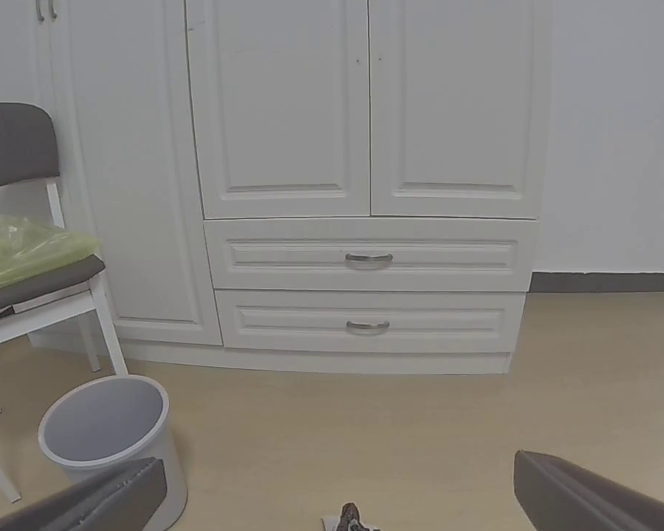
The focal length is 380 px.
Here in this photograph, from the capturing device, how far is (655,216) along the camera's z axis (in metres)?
1.293

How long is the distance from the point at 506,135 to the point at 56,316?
0.985m

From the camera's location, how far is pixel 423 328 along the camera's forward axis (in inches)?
37.22

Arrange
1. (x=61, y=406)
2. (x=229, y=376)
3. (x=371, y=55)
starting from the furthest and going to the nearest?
(x=229, y=376), (x=371, y=55), (x=61, y=406)

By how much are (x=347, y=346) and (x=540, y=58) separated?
821 millimetres

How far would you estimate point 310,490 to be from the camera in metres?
0.675

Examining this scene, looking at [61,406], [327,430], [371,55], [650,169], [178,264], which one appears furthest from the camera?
[650,169]

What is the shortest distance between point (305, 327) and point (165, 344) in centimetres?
43.5

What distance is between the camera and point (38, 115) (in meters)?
0.773

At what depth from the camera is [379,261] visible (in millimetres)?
886

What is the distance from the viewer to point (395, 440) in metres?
0.795

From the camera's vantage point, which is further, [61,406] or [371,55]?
[371,55]

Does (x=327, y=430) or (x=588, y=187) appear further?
(x=588, y=187)

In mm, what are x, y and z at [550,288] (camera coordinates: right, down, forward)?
(918, 95, 1467)

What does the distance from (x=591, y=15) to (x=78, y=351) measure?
216.6cm

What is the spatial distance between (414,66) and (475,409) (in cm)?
80.1

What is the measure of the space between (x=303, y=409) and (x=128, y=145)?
77.8cm

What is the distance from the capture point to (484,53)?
2.301 ft

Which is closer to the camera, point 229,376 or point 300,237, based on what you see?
point 300,237

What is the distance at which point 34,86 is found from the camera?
31.24 inches

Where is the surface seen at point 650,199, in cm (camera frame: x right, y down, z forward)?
(130.8, -27.7, 127.3)

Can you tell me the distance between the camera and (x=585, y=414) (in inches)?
31.82

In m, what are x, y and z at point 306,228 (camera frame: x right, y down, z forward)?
(-0.058, -0.085, 0.876)
